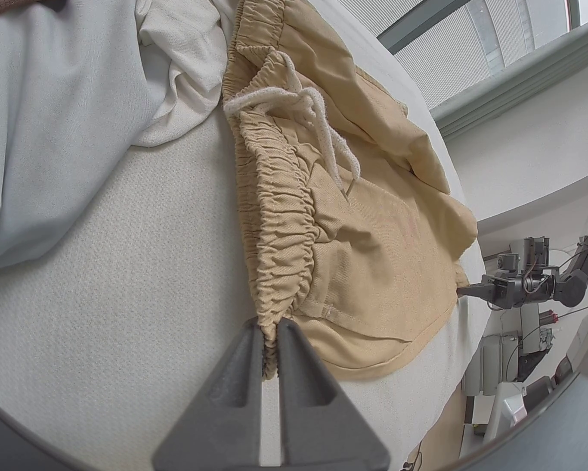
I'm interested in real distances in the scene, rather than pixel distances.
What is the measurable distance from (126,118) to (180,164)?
0.035 meters

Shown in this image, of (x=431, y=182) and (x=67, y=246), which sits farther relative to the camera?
(x=431, y=182)

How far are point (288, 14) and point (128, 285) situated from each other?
0.181 metres

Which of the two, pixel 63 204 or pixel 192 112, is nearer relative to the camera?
pixel 63 204

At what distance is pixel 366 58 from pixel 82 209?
1.966ft

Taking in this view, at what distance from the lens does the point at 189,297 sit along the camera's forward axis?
3.52 inches

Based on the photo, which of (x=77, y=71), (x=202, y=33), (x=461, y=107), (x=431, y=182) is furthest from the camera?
(x=461, y=107)

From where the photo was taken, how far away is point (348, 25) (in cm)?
46.6

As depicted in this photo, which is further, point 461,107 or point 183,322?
point 461,107

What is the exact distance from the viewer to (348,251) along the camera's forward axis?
12.2 centimetres

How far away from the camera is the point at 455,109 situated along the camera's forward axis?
1.337 m

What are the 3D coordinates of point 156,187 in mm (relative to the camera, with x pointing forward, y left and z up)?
(90, 64, 21)

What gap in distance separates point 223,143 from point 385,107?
148mm

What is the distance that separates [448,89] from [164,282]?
199.7 centimetres

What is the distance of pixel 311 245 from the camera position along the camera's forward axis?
10.2cm

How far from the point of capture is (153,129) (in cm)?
8.7

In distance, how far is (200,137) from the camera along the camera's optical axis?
0.110 m

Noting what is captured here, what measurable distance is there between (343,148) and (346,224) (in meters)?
0.062

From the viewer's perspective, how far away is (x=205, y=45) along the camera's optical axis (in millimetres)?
93

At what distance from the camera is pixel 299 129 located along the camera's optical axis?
0.405 ft

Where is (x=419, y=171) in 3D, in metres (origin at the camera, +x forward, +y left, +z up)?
(0.274, -0.170, 0.081)

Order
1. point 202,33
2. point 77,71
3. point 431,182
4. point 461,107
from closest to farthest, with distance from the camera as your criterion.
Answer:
point 77,71
point 202,33
point 431,182
point 461,107

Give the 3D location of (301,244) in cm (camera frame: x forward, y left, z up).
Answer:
(9.9, -0.4, -0.4)
